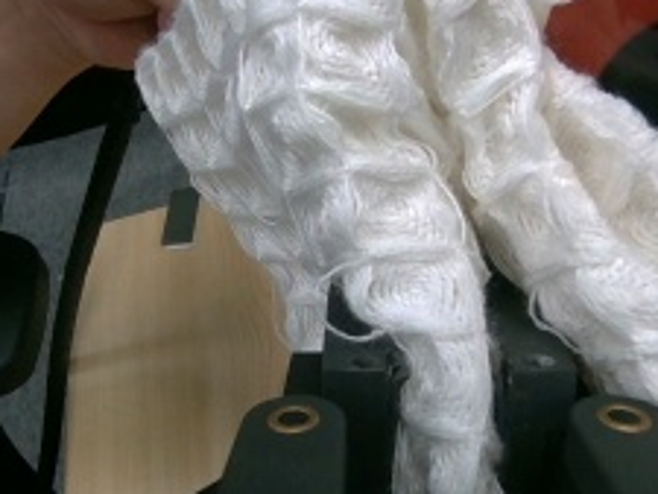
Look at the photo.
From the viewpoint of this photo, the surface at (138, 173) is 1389 mm away.
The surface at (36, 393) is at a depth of 1119 mm.
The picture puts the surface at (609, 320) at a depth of 80 mm.
